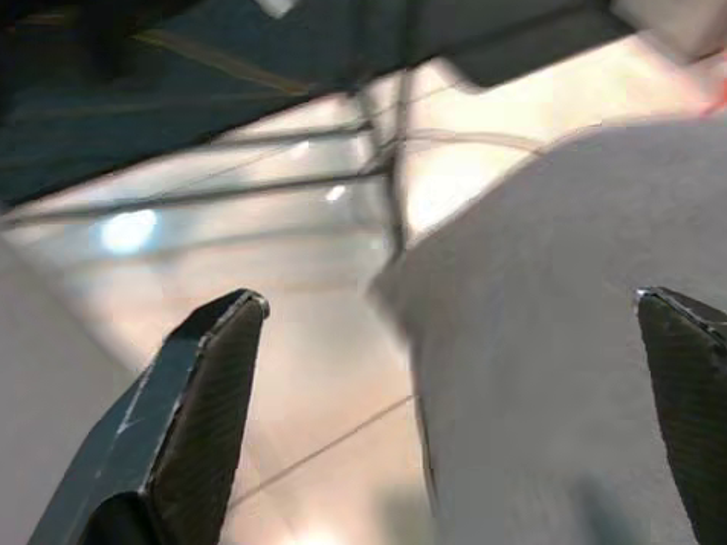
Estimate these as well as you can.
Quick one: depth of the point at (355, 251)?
97.7 cm.
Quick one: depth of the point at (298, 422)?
86.5 cm.
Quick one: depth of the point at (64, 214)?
96.7 cm.
